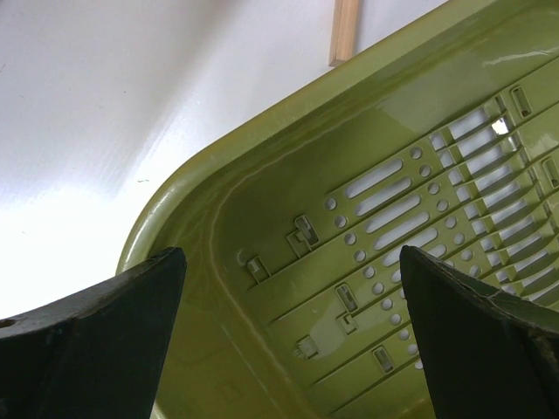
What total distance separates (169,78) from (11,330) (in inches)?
9.54

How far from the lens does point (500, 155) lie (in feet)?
0.98

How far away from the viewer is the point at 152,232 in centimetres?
13.9

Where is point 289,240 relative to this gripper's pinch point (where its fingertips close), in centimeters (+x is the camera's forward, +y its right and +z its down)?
(14.4, 0.4, 0.7)

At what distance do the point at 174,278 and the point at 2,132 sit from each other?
0.744 ft

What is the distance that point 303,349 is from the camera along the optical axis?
0.30 meters

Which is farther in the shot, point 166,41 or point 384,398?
point 384,398

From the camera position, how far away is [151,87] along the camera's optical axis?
0.28m

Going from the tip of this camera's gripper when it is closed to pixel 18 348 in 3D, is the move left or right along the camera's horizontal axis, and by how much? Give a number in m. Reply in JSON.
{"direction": "left", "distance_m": 0.046}

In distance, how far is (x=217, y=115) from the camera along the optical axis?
28.6 centimetres

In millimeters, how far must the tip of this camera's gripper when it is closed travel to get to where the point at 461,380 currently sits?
75

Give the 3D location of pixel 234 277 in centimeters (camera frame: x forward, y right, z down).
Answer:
(29.3, -3.4, 5.2)

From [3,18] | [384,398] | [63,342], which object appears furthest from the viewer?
[384,398]

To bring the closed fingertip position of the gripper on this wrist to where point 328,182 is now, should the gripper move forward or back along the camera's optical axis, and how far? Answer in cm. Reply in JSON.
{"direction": "forward", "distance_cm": 14.1}

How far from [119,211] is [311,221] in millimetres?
147

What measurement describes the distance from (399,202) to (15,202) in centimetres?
29.1

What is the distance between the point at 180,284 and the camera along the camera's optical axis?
144 millimetres

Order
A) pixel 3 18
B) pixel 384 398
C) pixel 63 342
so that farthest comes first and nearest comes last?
pixel 384 398, pixel 3 18, pixel 63 342

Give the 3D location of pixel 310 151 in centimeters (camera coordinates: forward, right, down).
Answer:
(28.5, 2.4, -4.4)

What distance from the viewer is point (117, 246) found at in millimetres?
294

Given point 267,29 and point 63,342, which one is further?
point 267,29

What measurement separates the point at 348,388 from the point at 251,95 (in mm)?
249

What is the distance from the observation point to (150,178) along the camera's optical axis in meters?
0.29

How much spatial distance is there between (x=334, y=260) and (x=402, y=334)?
87mm

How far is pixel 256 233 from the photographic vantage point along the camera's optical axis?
0.952 feet

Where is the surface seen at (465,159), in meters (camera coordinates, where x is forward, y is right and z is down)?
(0.298, 0.151, -0.040)

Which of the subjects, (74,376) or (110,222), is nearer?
(74,376)
